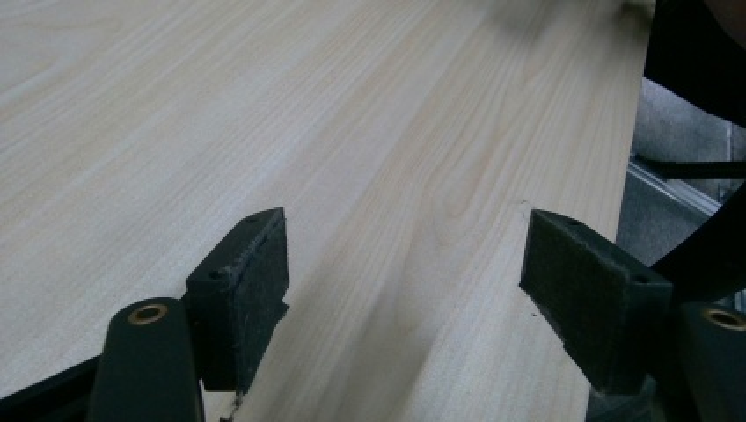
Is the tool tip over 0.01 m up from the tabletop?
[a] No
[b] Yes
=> b
